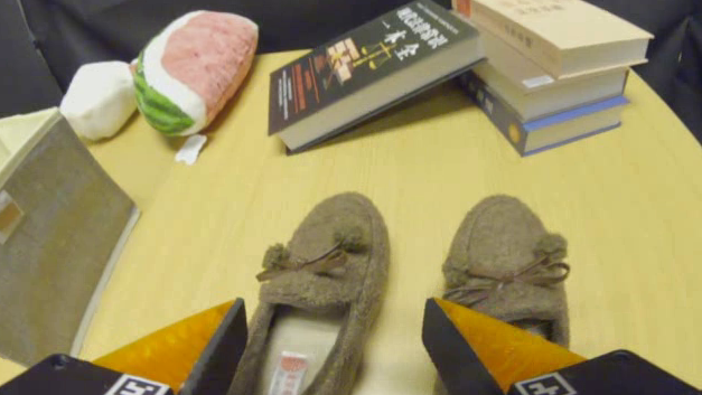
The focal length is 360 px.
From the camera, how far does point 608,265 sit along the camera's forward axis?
242mm

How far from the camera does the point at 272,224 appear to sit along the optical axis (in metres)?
0.345

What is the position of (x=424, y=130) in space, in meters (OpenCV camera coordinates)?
(0.090, -0.091, 0.422)

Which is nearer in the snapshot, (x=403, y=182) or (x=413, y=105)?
(x=403, y=182)

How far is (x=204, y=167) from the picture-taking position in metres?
0.433

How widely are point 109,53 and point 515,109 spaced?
0.940 m

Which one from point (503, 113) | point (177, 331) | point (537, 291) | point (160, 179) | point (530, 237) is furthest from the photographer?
point (160, 179)

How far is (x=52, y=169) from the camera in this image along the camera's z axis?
0.248 metres

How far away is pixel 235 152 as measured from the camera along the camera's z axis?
445 mm

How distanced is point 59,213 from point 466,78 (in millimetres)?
508

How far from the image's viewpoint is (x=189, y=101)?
0.406m

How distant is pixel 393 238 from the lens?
31.2 cm

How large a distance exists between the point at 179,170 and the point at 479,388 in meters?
0.448

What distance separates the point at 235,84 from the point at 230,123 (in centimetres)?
7.0

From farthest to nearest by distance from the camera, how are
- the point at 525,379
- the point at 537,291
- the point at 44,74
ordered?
the point at 44,74
the point at 537,291
the point at 525,379

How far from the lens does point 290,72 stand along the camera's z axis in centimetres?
47.1

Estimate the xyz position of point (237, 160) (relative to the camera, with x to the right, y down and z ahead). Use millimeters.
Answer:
(-140, -50, 432)

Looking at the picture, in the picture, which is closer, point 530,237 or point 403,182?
point 530,237

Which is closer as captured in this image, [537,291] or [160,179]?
[537,291]

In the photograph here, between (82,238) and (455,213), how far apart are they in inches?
14.51

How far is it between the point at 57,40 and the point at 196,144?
76.3 centimetres

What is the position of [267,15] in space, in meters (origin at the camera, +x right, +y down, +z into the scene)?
(-0.174, -0.423, 0.636)

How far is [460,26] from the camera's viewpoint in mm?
344
